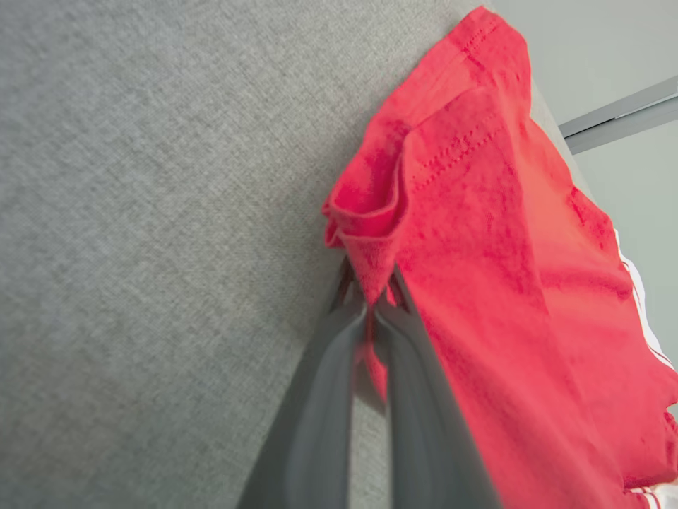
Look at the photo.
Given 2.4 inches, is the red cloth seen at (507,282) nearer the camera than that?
no

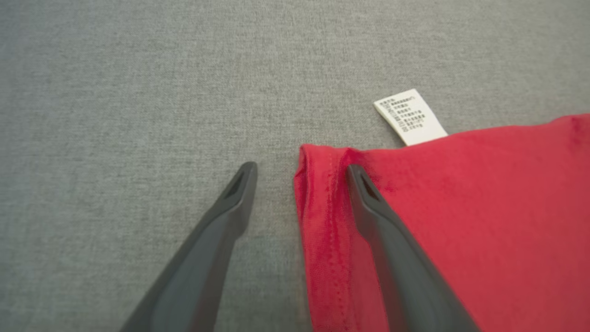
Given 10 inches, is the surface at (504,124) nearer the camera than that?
yes

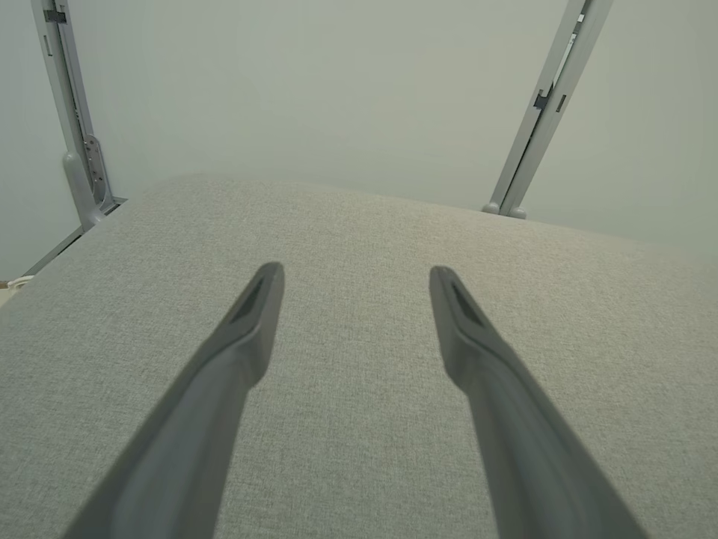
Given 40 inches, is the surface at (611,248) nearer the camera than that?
yes

